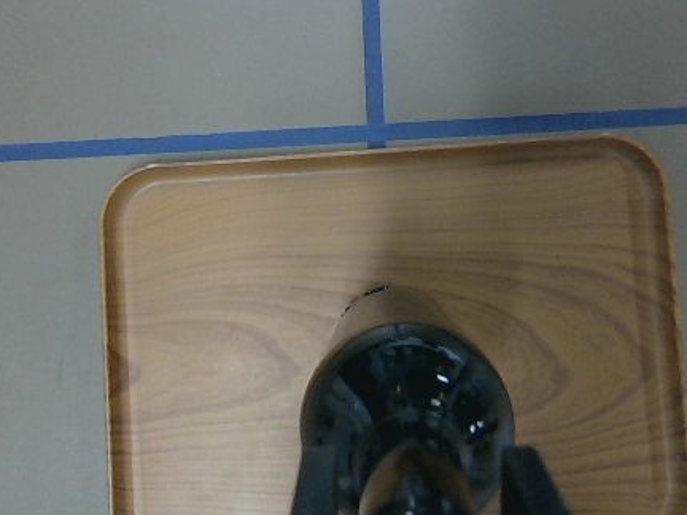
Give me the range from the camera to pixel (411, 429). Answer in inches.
That's 7.5 in.

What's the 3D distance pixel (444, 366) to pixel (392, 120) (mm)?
Close to 233 mm.

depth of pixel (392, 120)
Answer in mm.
414 mm from the camera.

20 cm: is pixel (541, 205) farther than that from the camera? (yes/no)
yes

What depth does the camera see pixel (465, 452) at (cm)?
20.0 cm, roughly.

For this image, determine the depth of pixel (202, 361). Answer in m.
About 0.415 m.

